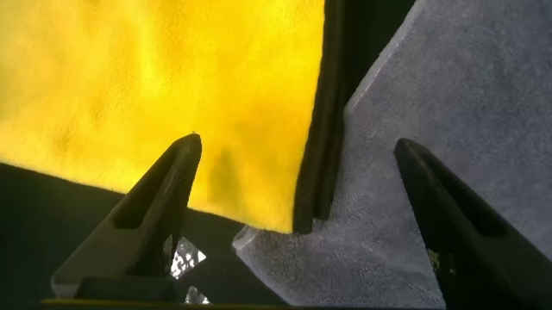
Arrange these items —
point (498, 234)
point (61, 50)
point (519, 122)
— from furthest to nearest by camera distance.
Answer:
1. point (61, 50)
2. point (519, 122)
3. point (498, 234)

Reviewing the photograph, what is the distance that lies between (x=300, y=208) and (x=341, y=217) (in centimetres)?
3.1

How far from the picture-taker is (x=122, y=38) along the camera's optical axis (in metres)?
0.17

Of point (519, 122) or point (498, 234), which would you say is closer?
point (498, 234)

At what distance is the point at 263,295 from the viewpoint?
18.1cm

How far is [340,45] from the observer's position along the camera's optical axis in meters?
0.15

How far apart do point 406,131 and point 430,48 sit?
0.153ft

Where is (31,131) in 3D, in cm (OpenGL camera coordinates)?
(-15.3, 1.7, -17.5)

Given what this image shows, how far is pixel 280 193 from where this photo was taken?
15.5 centimetres

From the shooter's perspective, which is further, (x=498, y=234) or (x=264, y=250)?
(x=264, y=250)

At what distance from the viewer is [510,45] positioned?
0.14 meters

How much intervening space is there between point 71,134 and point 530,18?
0.27 m

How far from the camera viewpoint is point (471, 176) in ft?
0.50

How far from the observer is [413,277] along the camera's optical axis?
0.17m

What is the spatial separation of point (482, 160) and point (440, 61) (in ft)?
0.19

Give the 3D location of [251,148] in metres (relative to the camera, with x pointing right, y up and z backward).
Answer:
(-0.013, 0.005, -0.158)

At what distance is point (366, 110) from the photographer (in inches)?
6.33

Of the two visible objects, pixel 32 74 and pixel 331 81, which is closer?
pixel 331 81

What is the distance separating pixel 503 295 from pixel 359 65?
0.417 feet

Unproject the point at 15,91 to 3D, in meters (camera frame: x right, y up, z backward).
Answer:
(-0.164, 0.042, -0.175)

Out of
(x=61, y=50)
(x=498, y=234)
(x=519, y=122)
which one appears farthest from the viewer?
(x=61, y=50)

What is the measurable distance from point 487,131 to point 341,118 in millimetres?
77

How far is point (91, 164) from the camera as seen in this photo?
6.79 inches
